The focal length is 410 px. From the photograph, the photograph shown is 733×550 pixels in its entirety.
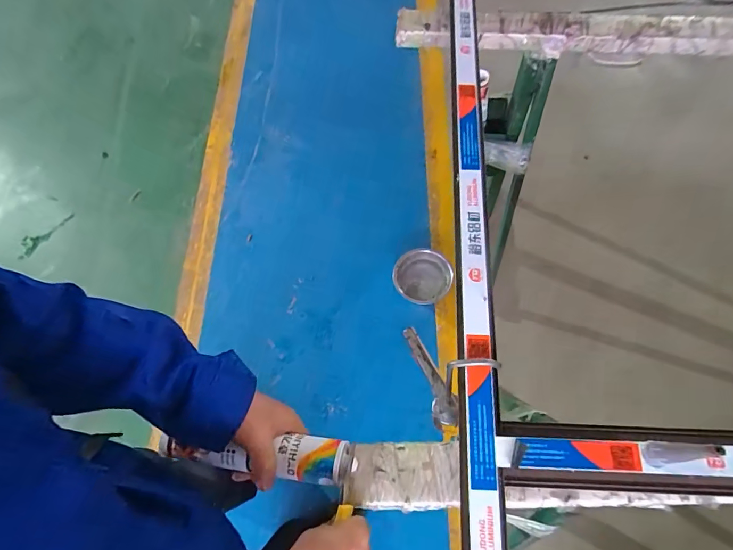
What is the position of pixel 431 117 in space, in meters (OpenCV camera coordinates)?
(0.261, -0.620, 1.622)

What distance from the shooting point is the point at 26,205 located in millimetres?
1747

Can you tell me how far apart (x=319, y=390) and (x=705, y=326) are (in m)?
1.361

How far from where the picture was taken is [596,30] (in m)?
0.749

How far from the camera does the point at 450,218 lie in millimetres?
1695

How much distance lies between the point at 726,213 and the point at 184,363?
2058 mm

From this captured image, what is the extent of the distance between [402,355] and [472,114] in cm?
91.9

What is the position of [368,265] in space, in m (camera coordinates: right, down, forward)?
(0.015, -0.039, 1.883)

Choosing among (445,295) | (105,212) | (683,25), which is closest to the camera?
(683,25)

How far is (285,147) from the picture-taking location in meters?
1.770

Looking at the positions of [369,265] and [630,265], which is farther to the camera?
[369,265]

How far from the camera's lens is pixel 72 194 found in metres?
1.749

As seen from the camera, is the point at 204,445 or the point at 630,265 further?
the point at 630,265

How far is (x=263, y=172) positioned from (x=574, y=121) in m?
1.258

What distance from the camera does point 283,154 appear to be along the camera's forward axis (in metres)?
1.775

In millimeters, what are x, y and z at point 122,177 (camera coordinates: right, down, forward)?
(-999, -396, 1762)

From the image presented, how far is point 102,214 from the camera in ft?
5.681

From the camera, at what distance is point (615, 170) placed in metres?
1.668

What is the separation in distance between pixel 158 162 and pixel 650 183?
2083mm

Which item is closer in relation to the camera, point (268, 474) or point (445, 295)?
point (268, 474)

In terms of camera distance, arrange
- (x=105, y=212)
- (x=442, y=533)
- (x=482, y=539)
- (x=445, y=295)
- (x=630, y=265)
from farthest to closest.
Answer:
(x=105, y=212) > (x=630, y=265) > (x=445, y=295) > (x=442, y=533) > (x=482, y=539)

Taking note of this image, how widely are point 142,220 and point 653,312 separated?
1960 mm

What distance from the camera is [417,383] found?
129.1cm
